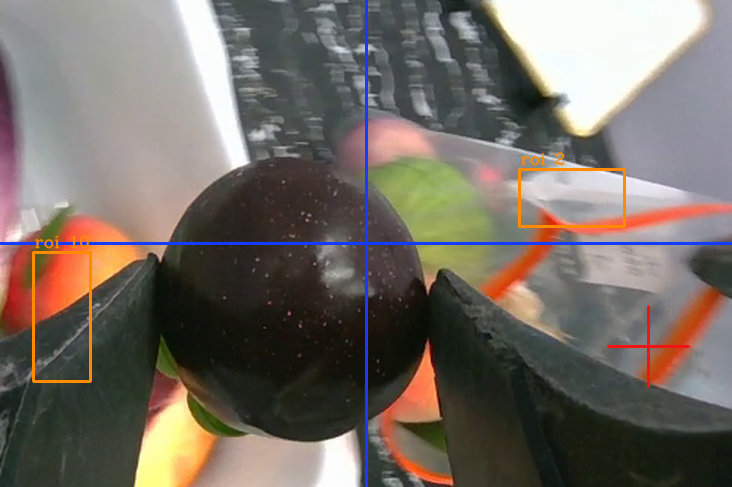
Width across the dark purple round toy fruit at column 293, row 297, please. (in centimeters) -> About 5.6 cm.
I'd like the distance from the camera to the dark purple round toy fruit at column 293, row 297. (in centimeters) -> About 11.9 cm.
